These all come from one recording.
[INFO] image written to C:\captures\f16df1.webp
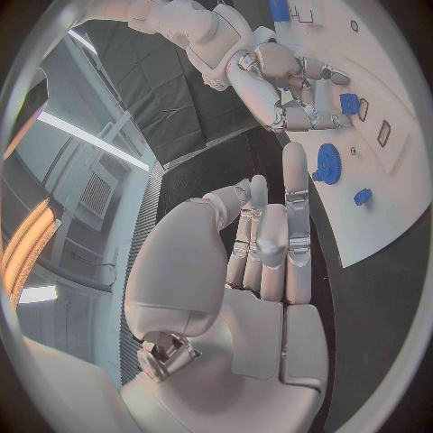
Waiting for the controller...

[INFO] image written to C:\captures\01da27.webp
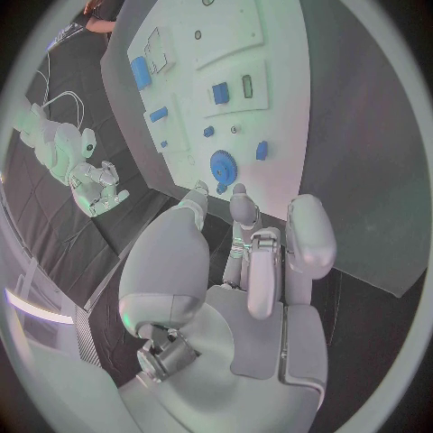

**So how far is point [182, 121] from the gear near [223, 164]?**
120 millimeters

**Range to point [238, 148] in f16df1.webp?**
1049 millimeters

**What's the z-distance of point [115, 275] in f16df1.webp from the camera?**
1480 millimeters

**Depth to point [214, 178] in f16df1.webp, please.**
1044 millimeters

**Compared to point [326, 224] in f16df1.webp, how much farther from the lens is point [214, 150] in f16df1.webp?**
967 millimeters

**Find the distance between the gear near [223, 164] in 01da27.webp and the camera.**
212 millimeters

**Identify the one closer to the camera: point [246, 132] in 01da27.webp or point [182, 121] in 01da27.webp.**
point [246, 132] in 01da27.webp

